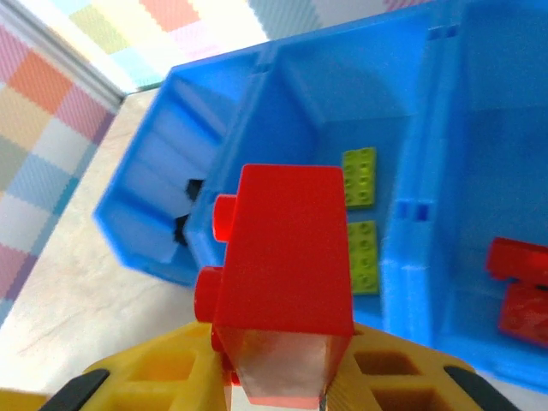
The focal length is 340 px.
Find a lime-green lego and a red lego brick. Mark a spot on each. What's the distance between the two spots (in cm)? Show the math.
Lime-green lego: at (362, 233), depth ≈ 29.5 cm
Red lego brick: at (276, 304), depth ≈ 4.7 cm
Gap across the image ≈ 8.1 cm
Depth gap = 29.5 - 4.7 = 24.8 cm
Total distance = √(gap across the image² + depth gap²) = √(8.1² + 24.8²) = 26.1 cm
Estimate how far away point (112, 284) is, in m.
0.454
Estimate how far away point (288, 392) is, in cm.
7.2
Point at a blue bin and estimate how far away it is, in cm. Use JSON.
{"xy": [482, 193], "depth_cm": 27.1}
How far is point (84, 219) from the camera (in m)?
0.568
